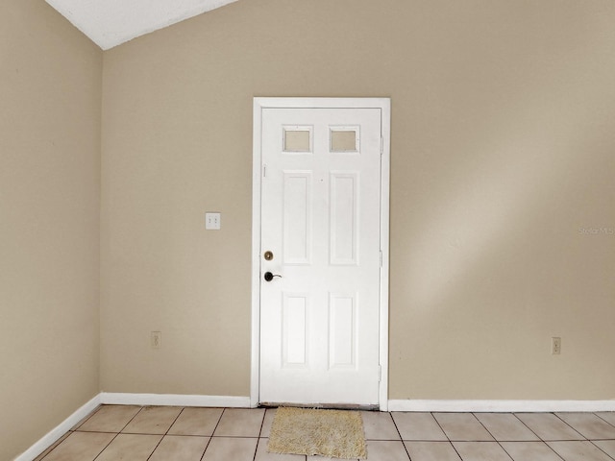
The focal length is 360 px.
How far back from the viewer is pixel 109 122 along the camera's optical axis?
2.49 meters

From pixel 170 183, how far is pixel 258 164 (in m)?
0.63

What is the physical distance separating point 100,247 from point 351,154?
6.13 ft

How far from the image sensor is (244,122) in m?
2.48

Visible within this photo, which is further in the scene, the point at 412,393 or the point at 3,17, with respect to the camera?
the point at 412,393

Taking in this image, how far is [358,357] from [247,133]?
1.74 meters

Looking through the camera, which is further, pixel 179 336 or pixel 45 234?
pixel 179 336

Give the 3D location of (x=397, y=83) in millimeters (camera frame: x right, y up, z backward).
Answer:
(620, 1018, -2465)

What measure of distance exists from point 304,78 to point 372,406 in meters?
2.32

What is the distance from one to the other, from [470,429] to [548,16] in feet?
9.16

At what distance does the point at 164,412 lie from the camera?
2.40 m

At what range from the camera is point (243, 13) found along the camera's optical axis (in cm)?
247

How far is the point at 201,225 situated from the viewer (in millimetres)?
2492

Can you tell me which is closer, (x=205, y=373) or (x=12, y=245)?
(x=12, y=245)

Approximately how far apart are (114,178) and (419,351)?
96.0 inches

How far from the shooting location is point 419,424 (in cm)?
229

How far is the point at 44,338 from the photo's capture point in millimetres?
1992

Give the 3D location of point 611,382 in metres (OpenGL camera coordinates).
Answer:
(2.10, -1.05, -2.47)

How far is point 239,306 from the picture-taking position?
249 centimetres

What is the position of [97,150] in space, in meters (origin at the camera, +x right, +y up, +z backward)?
(-1.45, 0.55, -2.46)

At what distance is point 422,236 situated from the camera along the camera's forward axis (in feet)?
8.09
